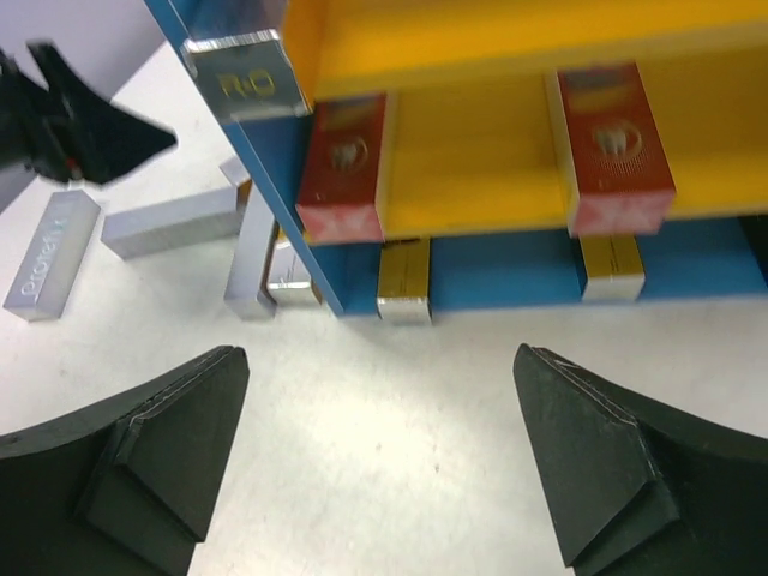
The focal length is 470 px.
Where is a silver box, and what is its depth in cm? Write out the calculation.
Pixel: (207, 216)
Edges: (102, 240), (243, 209)
Size in pixels = sqrt((243 - 102)**2 + (240 - 209)**2) = 144 px
Real size ~ 17.1 cm
Depth = focal length * real size / size in pixels = 470 * 17.1 / 144 = 55.8 cm
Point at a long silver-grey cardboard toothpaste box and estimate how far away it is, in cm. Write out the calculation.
Pixel: (41, 288)
Edges: (27, 320), (83, 192)
Size in pixels = sqrt((83 - 27)**2 + (320 - 192)**2) = 140 px
Real size ~ 17.1 cm
Depth = focal length * real size / size in pixels = 470 * 17.1 / 140 = 57.4 cm
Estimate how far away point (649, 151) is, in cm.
29.4
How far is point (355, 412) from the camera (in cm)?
43.3
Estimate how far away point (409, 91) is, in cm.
41.7
